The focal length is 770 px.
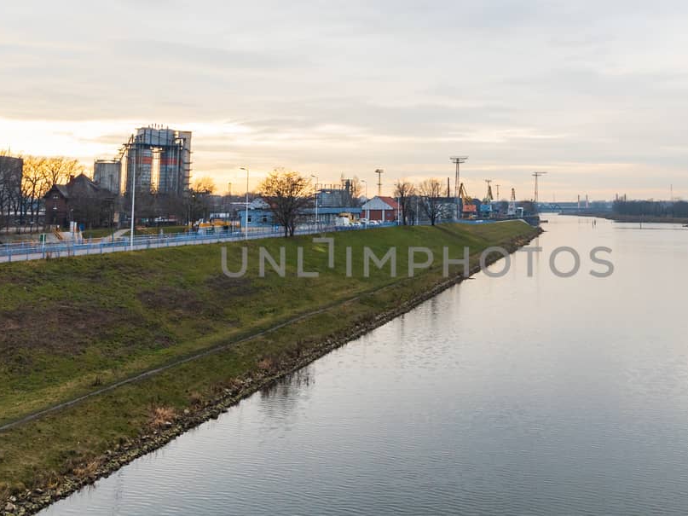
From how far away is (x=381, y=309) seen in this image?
5258 centimetres

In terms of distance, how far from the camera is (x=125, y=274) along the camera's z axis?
4442 centimetres

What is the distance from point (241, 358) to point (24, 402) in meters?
10.9

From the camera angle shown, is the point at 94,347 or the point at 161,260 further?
the point at 161,260

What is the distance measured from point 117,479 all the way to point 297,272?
38.8 meters

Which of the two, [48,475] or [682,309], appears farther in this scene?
[682,309]

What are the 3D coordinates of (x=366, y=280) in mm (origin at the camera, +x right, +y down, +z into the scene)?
(1897, 1833, 63720)

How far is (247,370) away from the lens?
33513 mm

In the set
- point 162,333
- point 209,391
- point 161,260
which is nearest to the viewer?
point 209,391

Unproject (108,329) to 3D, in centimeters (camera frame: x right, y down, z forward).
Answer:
(-1039, 319, 3554)

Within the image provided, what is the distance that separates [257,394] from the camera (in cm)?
3096

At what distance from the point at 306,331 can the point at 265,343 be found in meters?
4.28

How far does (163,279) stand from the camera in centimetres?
4602

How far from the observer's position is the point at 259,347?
122ft

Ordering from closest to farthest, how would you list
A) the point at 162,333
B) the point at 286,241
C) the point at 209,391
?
1. the point at 209,391
2. the point at 162,333
3. the point at 286,241

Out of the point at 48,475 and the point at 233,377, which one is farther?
the point at 233,377

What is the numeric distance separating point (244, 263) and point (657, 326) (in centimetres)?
2874

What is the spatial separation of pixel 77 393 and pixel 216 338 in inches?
446

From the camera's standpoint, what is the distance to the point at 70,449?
22.8 m

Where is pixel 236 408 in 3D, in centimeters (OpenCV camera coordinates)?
(-392, 555, 2906)

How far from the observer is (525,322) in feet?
157

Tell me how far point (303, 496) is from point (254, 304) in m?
27.4

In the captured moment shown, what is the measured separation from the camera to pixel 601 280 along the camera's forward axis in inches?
2841
